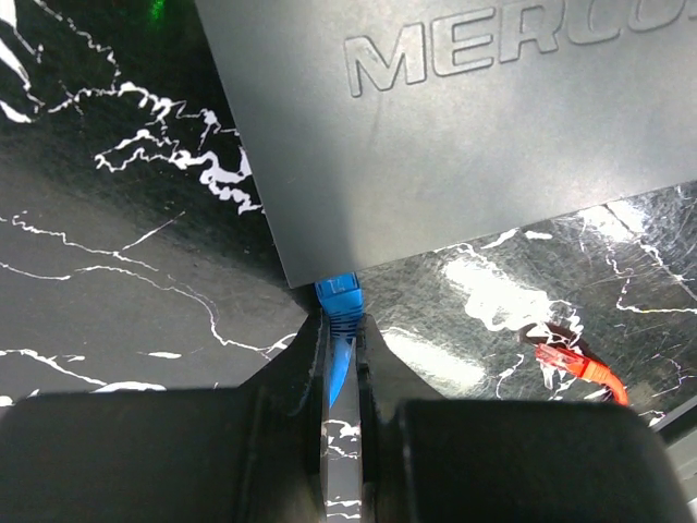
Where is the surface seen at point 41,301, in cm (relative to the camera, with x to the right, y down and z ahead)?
(-9.3, 1.1, 12.7)

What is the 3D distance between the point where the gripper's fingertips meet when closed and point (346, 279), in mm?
22

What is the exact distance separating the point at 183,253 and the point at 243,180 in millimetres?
30

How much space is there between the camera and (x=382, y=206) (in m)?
0.105

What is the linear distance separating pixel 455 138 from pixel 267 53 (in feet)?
0.148

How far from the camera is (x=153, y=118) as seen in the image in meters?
0.104

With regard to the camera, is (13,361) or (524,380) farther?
(524,380)

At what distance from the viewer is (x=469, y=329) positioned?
177mm

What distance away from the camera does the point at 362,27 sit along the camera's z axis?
3.29 inches

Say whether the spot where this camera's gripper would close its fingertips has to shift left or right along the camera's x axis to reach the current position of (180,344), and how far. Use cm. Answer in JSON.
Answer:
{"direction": "left", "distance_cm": 5.8}

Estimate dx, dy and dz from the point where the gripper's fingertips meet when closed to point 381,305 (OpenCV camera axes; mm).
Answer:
(14, -4, 9)

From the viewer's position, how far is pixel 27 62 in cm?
9.3

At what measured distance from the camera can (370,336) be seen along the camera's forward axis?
11.5 cm

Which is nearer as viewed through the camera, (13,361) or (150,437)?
(150,437)

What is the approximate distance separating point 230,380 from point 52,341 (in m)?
0.061

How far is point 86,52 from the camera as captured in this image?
0.307ft

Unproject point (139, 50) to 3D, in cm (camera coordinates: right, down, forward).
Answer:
(-4.8, -4.9, 9.6)

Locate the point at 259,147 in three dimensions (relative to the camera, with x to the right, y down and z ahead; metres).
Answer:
(-0.019, -0.025, 0.091)

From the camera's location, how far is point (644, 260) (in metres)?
0.175

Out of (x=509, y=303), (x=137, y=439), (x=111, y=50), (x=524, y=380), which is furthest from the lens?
(x=524, y=380)

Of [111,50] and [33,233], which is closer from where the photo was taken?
[111,50]

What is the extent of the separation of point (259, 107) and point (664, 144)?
3.86 inches

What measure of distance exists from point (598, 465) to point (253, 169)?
8.2 centimetres

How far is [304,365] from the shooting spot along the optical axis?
0.092m

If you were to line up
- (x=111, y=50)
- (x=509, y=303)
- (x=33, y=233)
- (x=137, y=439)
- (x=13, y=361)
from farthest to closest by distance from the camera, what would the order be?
(x=509, y=303)
(x=13, y=361)
(x=33, y=233)
(x=111, y=50)
(x=137, y=439)

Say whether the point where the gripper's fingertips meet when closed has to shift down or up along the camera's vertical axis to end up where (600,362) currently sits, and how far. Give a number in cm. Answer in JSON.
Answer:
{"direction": "down", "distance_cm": 2.6}

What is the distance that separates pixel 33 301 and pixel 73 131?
0.057m
